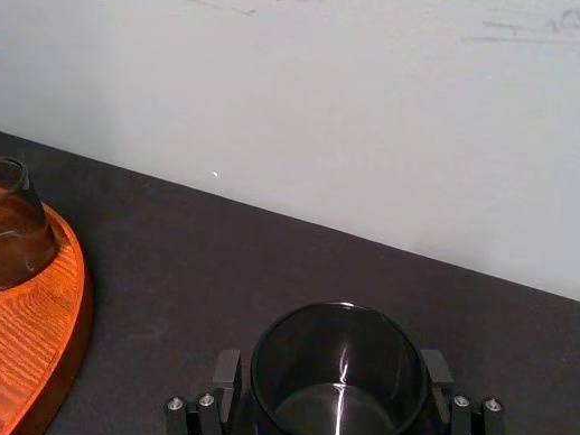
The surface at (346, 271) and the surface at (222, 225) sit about 10.8 centimeters from each other.
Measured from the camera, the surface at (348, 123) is 29.7 centimeters away.
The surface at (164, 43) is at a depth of 33.7 centimeters.
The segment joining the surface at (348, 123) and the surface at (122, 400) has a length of 21.2 centimeters.
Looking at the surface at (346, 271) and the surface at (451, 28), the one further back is the surface at (346, 271).
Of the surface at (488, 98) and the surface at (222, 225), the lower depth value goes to the surface at (488, 98).
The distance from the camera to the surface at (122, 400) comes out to 22.4 centimeters.
